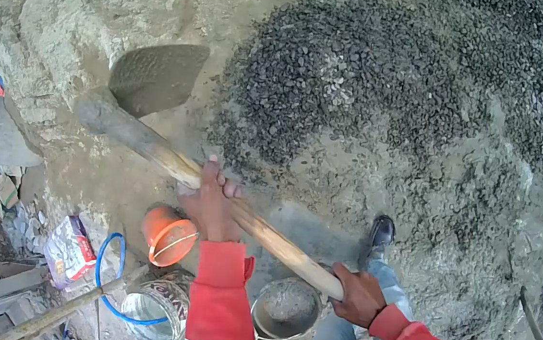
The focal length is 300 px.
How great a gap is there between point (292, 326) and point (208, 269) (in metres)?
1.024

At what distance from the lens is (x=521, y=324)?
101.4 cm

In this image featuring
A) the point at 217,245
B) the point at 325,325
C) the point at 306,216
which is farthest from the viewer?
the point at 306,216

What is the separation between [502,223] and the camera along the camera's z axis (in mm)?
1105

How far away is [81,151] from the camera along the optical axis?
181.5 centimetres

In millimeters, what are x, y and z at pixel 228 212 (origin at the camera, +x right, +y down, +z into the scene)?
(-58, 56, 386)

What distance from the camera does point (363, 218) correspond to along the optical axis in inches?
49.55

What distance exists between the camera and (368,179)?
4.205 ft

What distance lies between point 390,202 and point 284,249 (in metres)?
0.996

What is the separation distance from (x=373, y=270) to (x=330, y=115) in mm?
622

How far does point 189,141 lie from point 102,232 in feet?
2.969

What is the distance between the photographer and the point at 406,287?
1191mm

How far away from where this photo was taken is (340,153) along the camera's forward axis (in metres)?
1.259

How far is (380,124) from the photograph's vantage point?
3.886 feet

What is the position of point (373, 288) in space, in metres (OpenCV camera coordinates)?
(0.175, 0.199, 0.454)

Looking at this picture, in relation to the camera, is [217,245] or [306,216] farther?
[306,216]

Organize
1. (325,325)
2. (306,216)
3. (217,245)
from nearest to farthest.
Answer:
(217,245) < (325,325) < (306,216)

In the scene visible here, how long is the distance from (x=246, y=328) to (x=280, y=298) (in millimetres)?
969

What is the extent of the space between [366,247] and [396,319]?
84.1 cm

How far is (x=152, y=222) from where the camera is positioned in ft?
4.336

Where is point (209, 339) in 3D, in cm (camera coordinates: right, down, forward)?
(-8.3, 21.9, 33.5)
